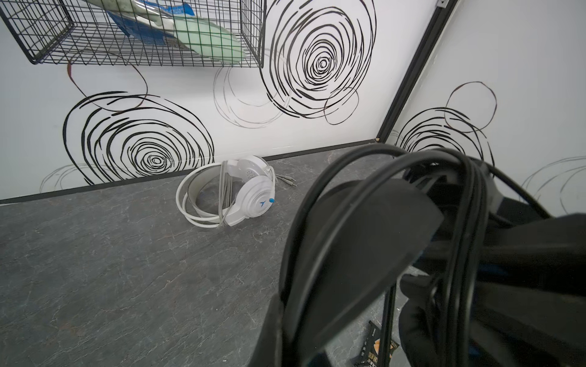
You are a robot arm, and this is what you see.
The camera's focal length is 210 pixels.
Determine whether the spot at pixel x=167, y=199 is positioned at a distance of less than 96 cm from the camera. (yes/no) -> yes
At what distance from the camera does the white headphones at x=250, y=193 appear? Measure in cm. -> 42.5 cm
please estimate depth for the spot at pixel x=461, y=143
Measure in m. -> 0.562 m
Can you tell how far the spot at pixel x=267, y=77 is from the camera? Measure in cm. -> 51.6 cm
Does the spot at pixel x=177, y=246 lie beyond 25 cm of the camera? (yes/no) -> yes
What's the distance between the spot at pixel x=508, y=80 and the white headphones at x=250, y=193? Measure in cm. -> 61.3 cm
